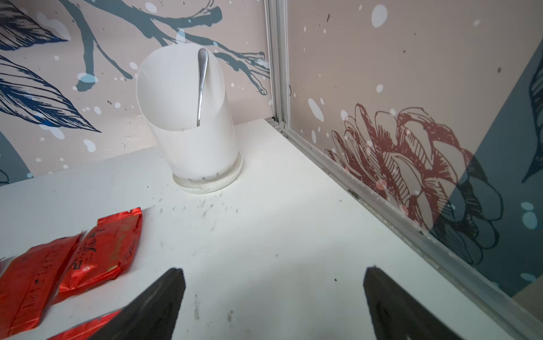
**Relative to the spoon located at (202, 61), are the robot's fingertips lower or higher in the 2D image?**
Lower.

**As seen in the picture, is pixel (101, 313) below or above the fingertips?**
Below.

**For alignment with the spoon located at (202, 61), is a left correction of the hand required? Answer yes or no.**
Yes.

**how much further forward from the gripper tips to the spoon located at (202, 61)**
252 millimetres.

